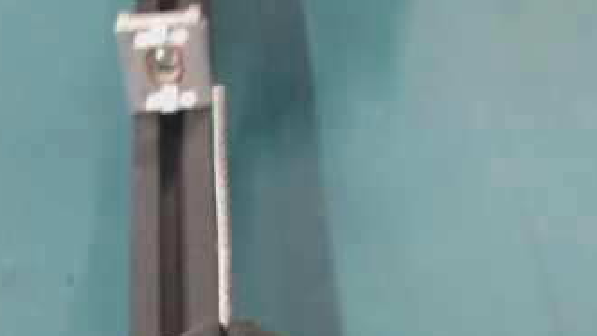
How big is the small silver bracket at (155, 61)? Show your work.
Physical size ≈ 2.0 cm
Endpoints: (121, 65), (208, 56)
Size in pixels = sqrt((208 - 121)^2 + (65 - 56)^2) = 87 px
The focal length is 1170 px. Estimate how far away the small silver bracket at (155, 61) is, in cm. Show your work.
Distance = focal length * physical size / size in pixels = 1170 * 2.0 / 87 = 26.9 cm
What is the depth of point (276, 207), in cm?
31.0
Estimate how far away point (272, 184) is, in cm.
31.5
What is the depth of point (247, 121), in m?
0.330
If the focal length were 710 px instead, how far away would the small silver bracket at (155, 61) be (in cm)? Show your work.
Distance = focal length * physical size / size in pixels = 710 * 2.0 / 87 = 16.3 cm
